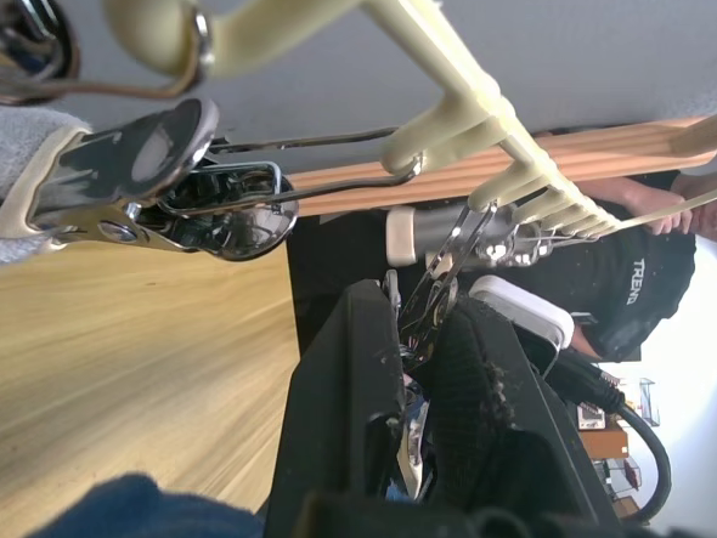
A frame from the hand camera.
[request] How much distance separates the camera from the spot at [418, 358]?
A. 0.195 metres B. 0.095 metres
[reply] B
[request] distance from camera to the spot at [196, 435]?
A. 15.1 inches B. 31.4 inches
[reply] A
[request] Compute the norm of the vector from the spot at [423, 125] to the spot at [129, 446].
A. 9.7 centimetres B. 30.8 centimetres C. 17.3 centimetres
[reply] B
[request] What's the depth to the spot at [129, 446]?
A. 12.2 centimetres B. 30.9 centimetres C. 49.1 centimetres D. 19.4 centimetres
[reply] B
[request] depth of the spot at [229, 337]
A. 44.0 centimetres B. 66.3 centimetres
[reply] A
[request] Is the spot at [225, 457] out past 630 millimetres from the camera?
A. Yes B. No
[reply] B
